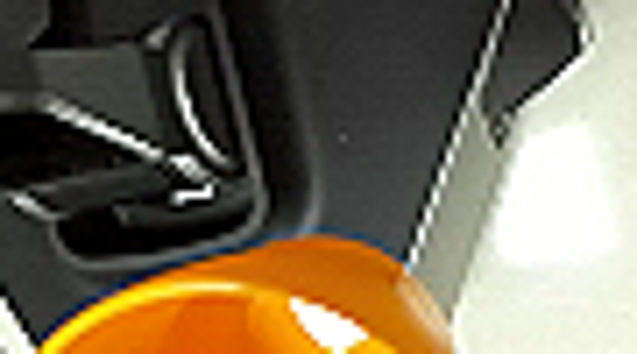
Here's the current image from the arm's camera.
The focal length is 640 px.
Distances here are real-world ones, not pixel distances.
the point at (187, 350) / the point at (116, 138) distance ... 25.4 cm
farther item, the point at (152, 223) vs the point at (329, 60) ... The point at (152, 223)
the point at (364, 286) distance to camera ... 14.2 cm
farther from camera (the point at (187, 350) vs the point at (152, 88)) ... The point at (152, 88)
